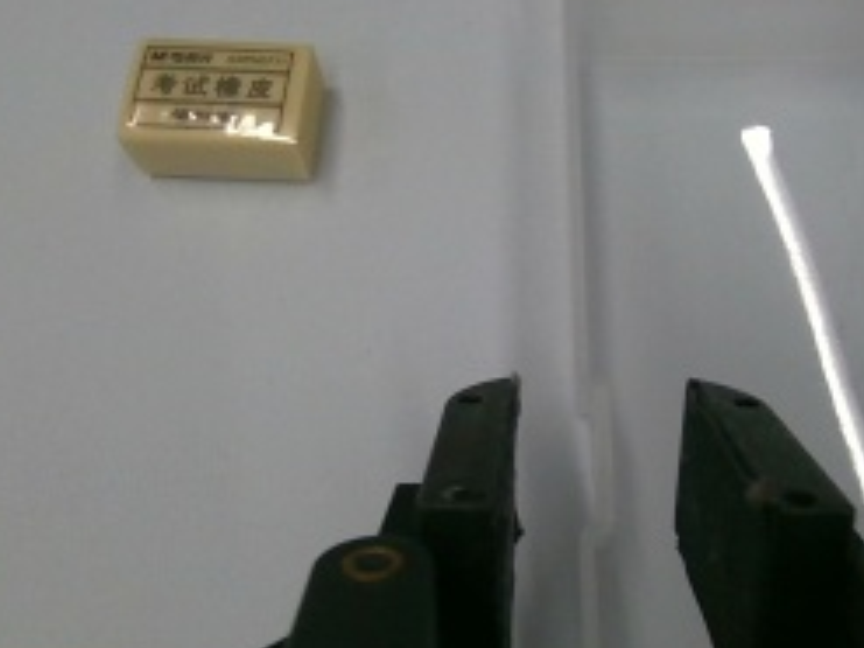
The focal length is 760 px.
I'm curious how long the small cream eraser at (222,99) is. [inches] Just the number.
1.3
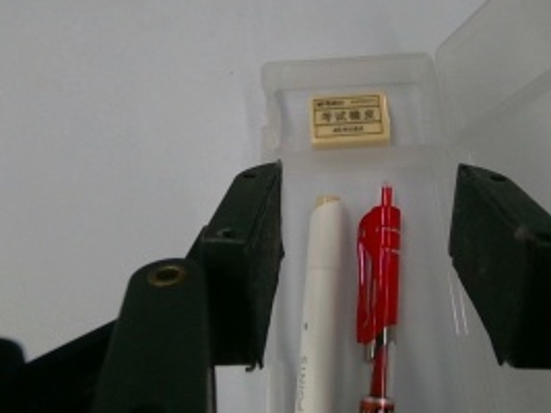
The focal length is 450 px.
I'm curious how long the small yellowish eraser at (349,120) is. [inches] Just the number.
1.3
